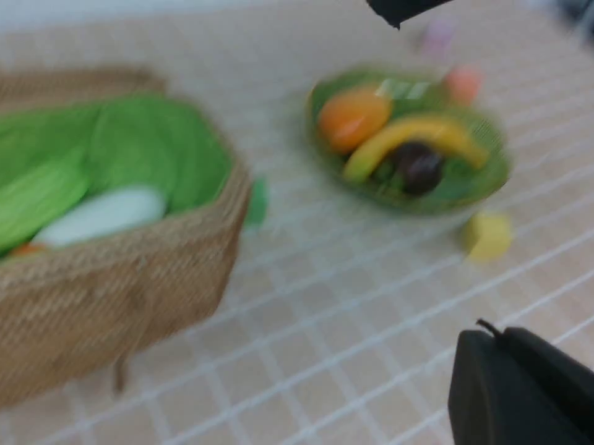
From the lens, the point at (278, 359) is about 47.7 centimeters away.
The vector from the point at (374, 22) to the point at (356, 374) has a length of 73.7 centimeters.
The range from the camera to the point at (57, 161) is 45.4 centimeters.
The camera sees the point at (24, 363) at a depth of 35.5 centimeters.
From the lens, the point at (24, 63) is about 70.8 centimeters away.
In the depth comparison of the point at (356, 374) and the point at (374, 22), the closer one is the point at (356, 374).
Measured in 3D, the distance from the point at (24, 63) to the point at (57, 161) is 33.3 centimeters.
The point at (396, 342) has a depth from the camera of 51.7 centimeters.
